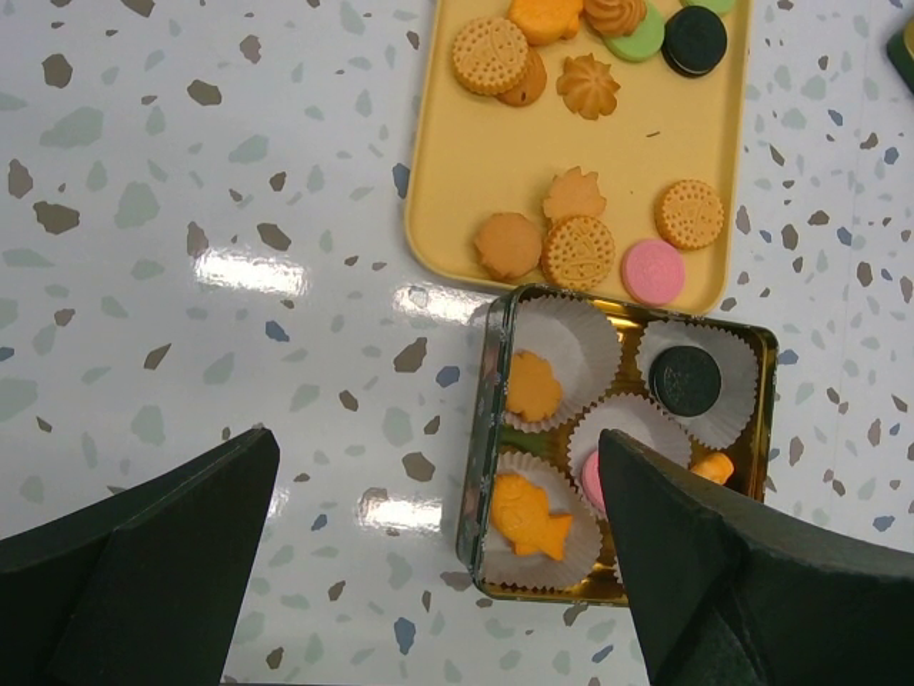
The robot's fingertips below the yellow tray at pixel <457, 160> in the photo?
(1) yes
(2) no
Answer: 1
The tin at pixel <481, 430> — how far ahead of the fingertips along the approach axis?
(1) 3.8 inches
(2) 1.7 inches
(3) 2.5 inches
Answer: 1
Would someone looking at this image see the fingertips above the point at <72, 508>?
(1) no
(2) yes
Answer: 2
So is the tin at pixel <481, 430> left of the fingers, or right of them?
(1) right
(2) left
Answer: 1
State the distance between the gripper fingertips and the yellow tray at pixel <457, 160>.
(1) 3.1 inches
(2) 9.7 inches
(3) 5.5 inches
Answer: 2
